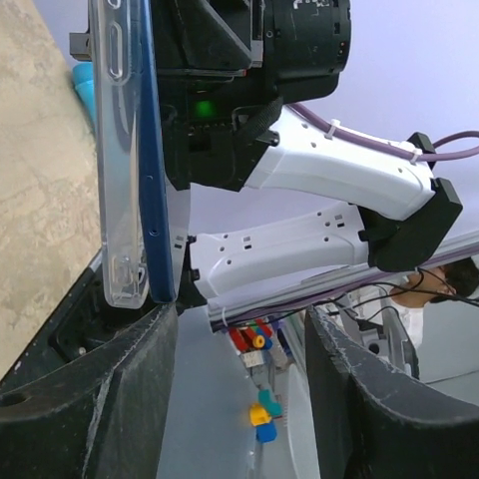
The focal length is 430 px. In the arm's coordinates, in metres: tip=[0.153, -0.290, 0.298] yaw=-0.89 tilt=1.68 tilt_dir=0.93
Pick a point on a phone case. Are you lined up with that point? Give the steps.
Phone case: pixel (117, 180)
Where the gripper would land if lowered vertically: left of the image
Offset right in the image ≈ -0.060 m, ignoring height (the point only appears right of the landing spot because of the viewpoint)
Offset up in the image ≈ -0.002 m
Image right, in the arm's axes = (cos(yaw), sin(yaw)) = (cos(-0.89), sin(-0.89)) = (0.629, -0.777)
Image up, in the arm's axes = (-sin(yaw), cos(yaw)) = (0.777, 0.629)
Move = offset right × image right + offset up × image up = -0.060 × (0.629, -0.777) + (-0.002) × (0.777, 0.629) = (-0.039, 0.045) m
Target = tip + move = (0.153, -0.290) + (-0.039, 0.045) = (0.114, -0.245) m
Distance to move = √((-0.039)² + 0.045²) = 0.060 m
Lined up (within 0.02 m)? 0.060 ≥ 0.02, so no
